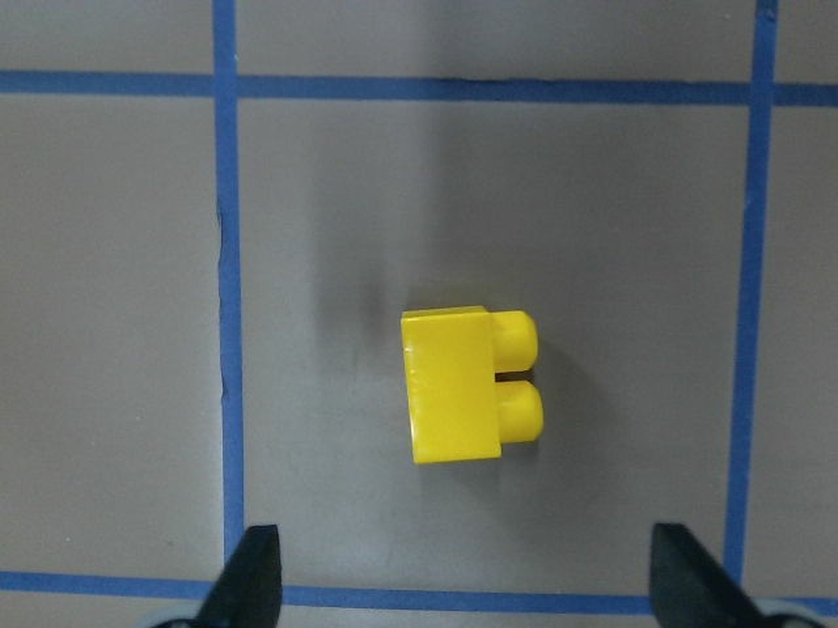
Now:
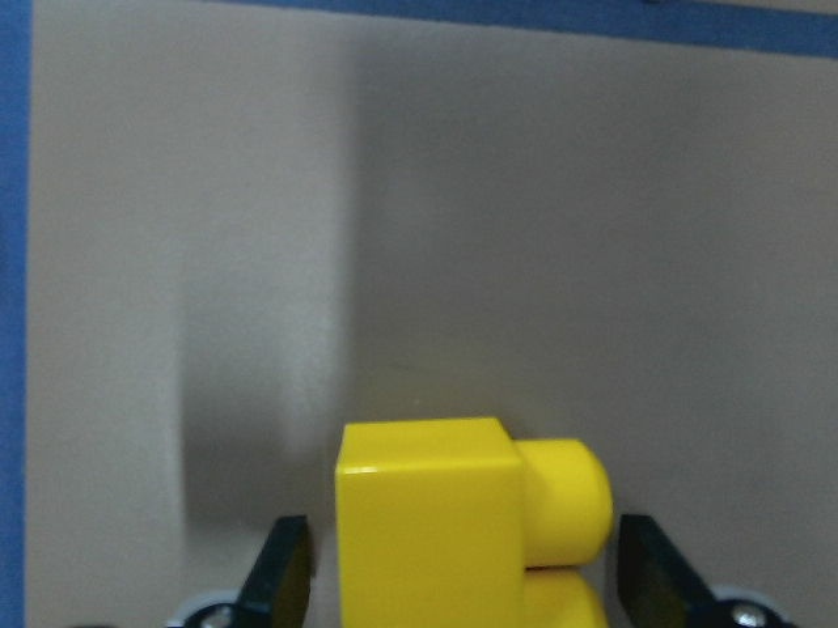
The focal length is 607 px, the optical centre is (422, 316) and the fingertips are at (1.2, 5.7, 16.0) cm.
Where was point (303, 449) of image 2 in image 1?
[382, 325]
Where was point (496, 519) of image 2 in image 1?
[478, 341]
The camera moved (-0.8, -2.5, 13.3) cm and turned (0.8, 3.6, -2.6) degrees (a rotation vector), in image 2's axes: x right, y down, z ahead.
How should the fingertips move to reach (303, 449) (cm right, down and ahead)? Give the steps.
Same point in image 1: (382, 325)
Lens distortion: small
Corrected for the turn = (382, 325) rotated by (-0.8, -3.6, 2.6) degrees = (343, 331)
Shift in y = 331 - 449 = -118 px
Pixels from centre = 331 - 316 = 15 px
Depth = (focal length * move down - pixels from centre * move ahead) / shift = (607 * (-2.5) - 15 * 13.3) / (-118) = (-1517.5 - 199.5) / (-118) = -1717 / (-118) = 14.6 cm
Right of the camera = (x - centre x) * depth / focal length = (303 - 422) * 14.6 / 607 = -2.9 cm
Down from the camera = (y - centre y) * depth / focal length = (449 - 316) * 14.6 / 607 = 3.2 cm
From the fingertips = (right, down, depth) - fingertips = (-2.9, 3.2, 14.6) - (1.2, 5.7, 16.0) = (-4.1, -2.5, -1.4) cm
Between the fingers? no
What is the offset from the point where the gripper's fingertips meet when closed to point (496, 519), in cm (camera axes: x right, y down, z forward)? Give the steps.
Same point in image 1: (478, 341)
Lens distortion: small
Corrected for the turn = (478, 341) rotated by (-0.8, -3.6, 2.6) degrees = (438, 351)
Shift in y = 351 - 519 = -168 px
Pixels from centre = 351 - 316 = 35 px
Depth = (focal length * move down - pixels from centre * move ahead) / shift = (607 * (-2.5) - 35 * 13.3) / (-168) = (-1517.5 - 465.5) / (-168) = -1983 / (-168) = 11.8 cm
Right of the camera = (x - centre x) * depth / focal length = (496 - 422) * 11.8 / 607 = 1.4 cm
Down from the camera = (y - centre y) * depth / focal length = (519 - 316) * 11.8 / 607 = 3.9 cm
From the fingertips = (right, down, depth) - fingertips = (1.4, 3.9, 11.8) - (1.2, 5.7, 16.0) = (0.2, -1.8, -4.2) cm
Between the fingers? no
